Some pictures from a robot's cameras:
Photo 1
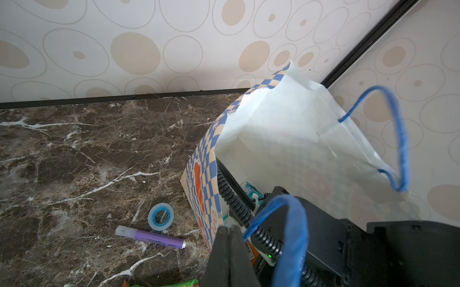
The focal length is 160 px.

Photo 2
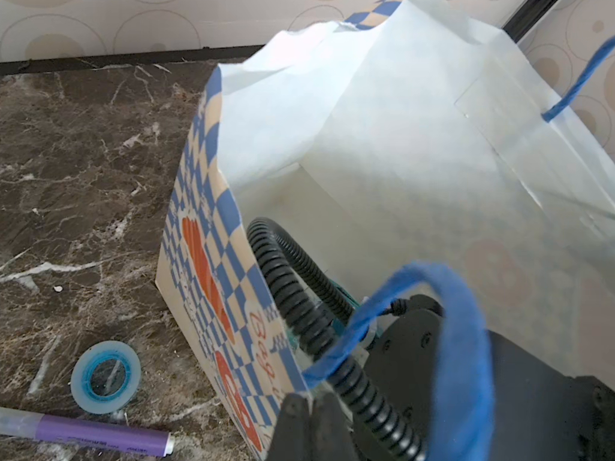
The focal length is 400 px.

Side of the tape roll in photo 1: left.
